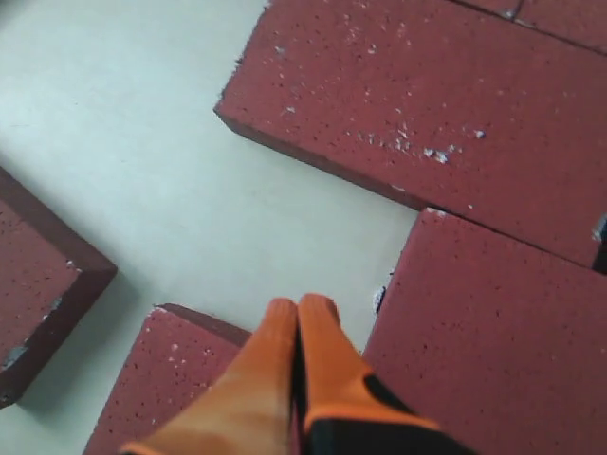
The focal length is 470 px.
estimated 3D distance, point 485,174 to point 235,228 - 168 millimeters
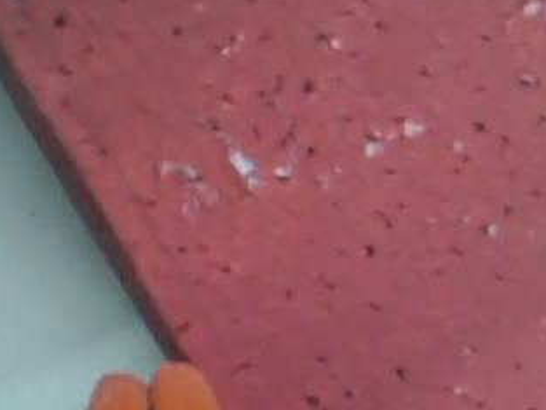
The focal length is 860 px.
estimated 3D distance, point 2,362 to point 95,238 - 30 millimeters
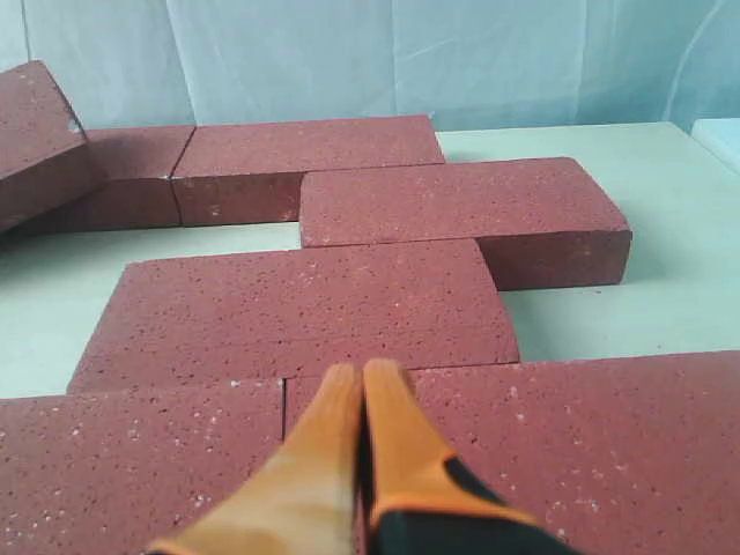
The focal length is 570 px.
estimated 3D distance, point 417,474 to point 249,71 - 630 millimeters
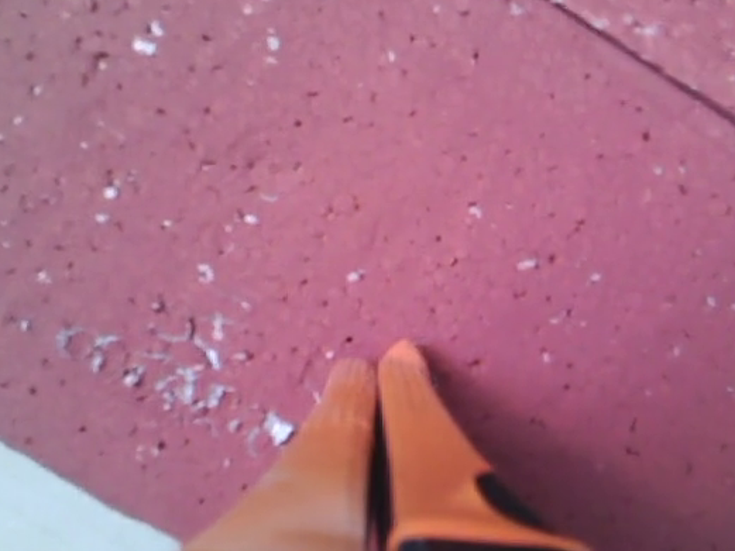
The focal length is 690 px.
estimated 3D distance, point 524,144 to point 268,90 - 43 millimeters
